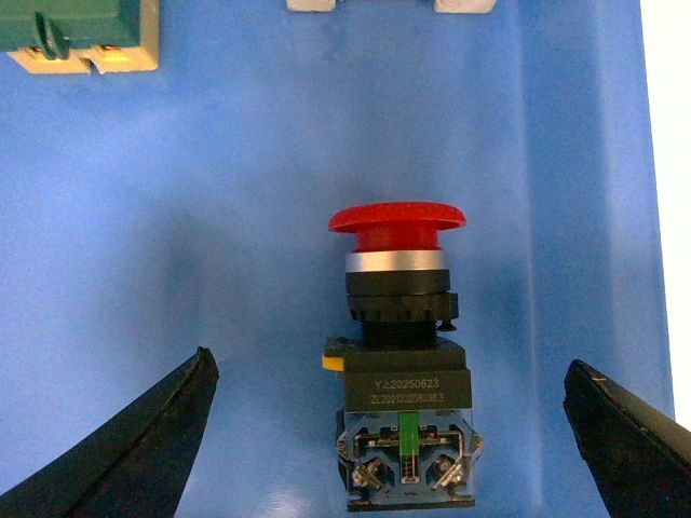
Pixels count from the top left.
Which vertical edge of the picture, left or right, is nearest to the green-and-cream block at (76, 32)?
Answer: Left
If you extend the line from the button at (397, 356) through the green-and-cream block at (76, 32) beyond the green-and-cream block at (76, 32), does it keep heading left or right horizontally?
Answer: Left
